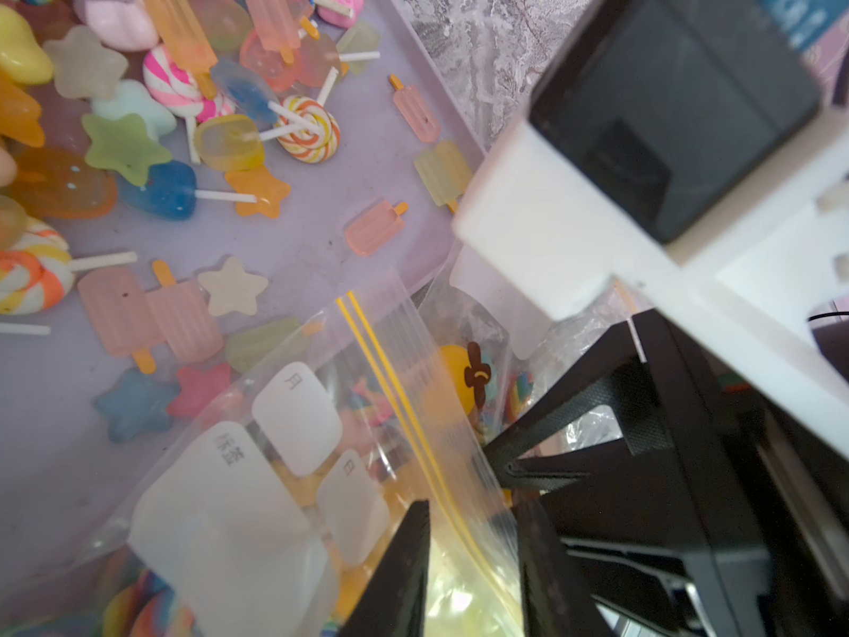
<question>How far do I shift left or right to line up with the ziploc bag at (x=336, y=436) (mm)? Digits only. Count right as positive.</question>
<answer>-40</answer>
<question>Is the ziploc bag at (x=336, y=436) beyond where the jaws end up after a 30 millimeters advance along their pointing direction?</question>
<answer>no</answer>
